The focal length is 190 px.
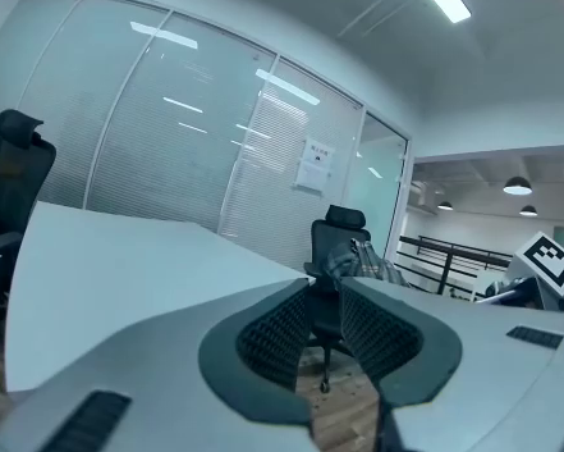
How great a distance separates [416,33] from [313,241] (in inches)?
112.55

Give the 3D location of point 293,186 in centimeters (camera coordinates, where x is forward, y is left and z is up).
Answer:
(167.9, -9.7, 34.7)

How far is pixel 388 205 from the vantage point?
221.9cm

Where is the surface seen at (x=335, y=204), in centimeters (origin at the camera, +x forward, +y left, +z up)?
(186.7, -53.2, 20.9)

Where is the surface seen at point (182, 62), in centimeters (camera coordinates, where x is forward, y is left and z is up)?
(115.0, 86.4, 122.3)

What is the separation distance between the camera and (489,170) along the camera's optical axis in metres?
2.983

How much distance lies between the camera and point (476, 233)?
3.779 m

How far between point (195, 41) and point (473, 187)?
21.798 feet

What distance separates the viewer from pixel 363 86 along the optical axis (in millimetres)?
1705

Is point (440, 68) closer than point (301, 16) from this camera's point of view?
No

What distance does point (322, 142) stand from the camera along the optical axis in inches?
66.38

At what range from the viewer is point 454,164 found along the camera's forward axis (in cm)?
344.8

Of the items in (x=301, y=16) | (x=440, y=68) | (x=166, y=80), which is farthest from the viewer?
(x=440, y=68)

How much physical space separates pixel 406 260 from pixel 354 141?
7.379 feet

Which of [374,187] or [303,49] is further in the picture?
[374,187]

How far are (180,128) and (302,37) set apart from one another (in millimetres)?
1479

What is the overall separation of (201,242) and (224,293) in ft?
1.690

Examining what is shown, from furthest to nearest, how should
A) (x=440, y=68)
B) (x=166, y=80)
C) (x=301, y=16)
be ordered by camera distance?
(x=440, y=68), (x=301, y=16), (x=166, y=80)

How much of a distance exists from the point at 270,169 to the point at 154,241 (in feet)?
3.408

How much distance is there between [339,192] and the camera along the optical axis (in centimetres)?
186.1

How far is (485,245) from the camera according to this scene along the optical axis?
351.4 centimetres

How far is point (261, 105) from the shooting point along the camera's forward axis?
143.5 cm
